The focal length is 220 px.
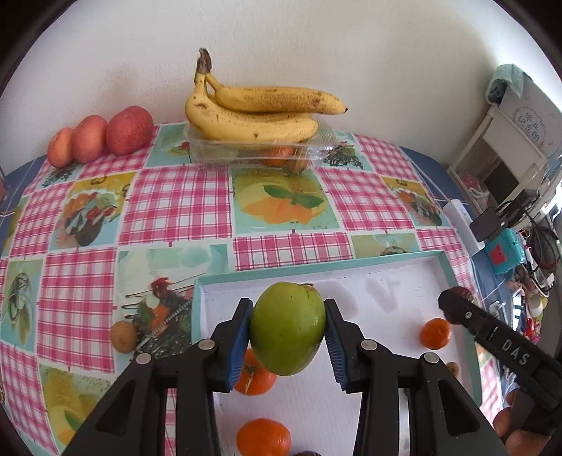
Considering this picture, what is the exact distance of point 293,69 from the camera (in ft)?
0.878

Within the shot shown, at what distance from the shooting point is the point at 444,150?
45.2 cm

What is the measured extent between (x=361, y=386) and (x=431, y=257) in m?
0.243

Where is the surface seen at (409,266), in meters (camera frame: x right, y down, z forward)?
(0.155, 0.024, 0.235)

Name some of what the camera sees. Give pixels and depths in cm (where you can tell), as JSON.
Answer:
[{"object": "clear plastic box", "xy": [260, 154]}, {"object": "small brown fruit", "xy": [123, 336], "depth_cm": 12.1}, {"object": "green round fruit", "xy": [288, 333], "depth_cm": 8.8}]

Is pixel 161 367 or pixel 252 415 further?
pixel 252 415

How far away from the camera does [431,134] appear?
0.406 m

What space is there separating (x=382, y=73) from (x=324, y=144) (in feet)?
0.835

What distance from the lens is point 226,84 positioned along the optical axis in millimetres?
268

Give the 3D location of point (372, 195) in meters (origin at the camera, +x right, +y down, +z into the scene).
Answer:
(0.126, -0.074, 0.284)

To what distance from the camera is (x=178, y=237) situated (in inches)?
7.50

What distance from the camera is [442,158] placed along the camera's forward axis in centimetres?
47.7

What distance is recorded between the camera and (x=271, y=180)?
0.845 ft

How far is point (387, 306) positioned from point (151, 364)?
214 millimetres

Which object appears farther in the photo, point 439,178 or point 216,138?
point 439,178

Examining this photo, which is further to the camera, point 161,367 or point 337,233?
point 337,233

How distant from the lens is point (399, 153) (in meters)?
0.396

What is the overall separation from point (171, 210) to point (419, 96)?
1.711 feet
